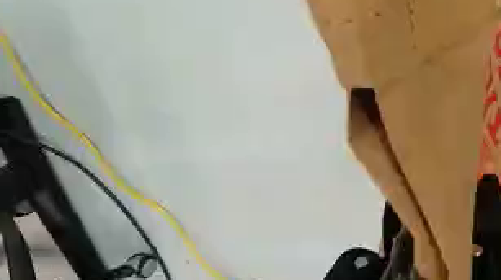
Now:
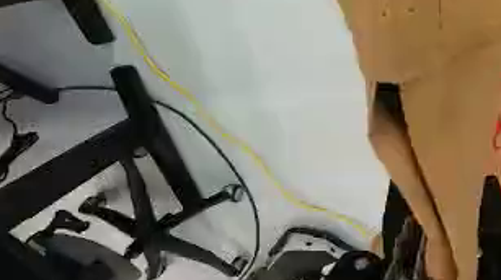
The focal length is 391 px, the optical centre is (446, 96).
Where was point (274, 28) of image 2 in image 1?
[197, 56]
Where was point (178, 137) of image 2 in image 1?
[73, 192]
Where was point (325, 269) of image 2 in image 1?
out of view
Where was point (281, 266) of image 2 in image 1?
out of view
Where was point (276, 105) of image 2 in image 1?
[199, 155]
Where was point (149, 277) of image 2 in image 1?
out of view
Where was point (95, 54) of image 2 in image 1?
out of view
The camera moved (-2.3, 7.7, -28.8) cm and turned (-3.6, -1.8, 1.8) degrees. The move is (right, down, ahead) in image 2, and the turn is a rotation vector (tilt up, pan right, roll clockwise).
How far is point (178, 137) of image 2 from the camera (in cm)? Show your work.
In image 1: (73, 192)
Lens distortion: too large to triangulate
Depth by eye ~ 137.8 cm
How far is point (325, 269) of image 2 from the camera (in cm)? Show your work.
In image 1: out of view, so can't triangulate
Depth by eye ~ 139.7 cm
